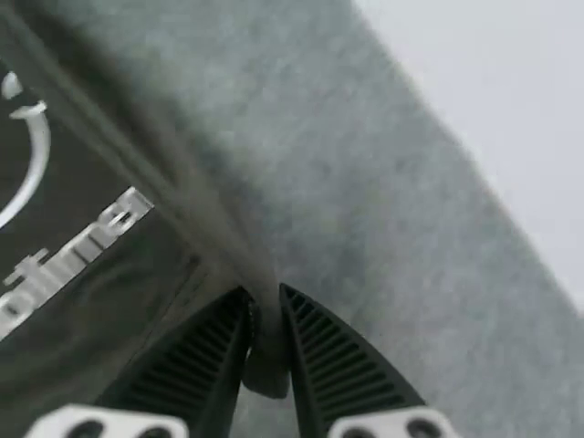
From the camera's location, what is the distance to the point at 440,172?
0.950ft

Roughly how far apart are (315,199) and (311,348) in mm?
146

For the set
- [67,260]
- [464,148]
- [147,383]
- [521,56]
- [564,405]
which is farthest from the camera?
[564,405]

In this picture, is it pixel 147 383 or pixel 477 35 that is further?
pixel 477 35

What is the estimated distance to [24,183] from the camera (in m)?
0.162

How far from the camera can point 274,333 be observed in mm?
125

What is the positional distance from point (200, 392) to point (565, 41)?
10.93 inches

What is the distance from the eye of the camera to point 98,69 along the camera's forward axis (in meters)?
0.180

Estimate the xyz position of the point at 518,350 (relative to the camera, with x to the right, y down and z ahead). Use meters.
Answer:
(0.168, 0.102, 0.319)

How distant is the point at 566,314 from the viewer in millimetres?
350

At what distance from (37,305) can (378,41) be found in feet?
0.791

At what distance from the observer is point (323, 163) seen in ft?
0.803

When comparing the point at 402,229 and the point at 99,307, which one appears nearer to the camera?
the point at 99,307

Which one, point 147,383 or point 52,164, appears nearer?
point 147,383

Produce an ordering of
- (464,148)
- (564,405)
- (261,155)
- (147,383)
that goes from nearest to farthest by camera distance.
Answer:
(147,383), (261,155), (464,148), (564,405)

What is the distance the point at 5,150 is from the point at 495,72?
27.8 centimetres

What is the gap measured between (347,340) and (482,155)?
0.824 feet

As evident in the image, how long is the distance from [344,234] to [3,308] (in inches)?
6.67

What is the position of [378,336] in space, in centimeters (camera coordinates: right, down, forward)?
(4.8, 7.3, 25.7)

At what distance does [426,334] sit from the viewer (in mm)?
276

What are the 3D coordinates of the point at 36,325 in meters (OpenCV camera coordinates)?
(-0.102, 0.041, 0.159)

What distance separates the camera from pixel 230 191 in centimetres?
21.6

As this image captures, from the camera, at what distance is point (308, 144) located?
24.1 cm
